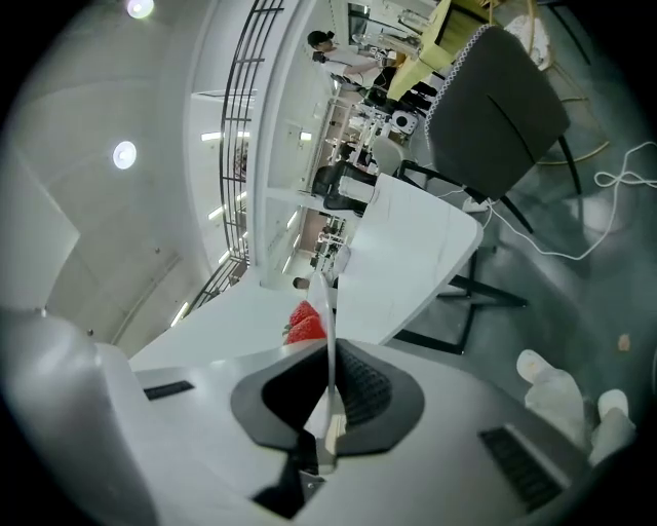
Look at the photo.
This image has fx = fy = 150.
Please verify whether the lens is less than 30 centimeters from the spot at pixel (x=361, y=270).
No
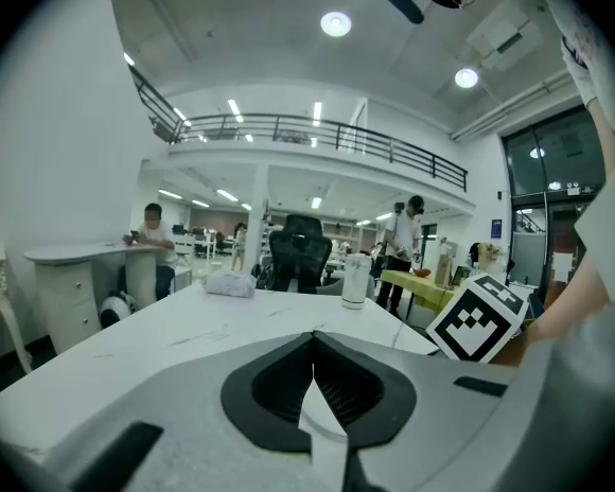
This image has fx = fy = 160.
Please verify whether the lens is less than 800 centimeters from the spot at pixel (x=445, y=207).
Yes
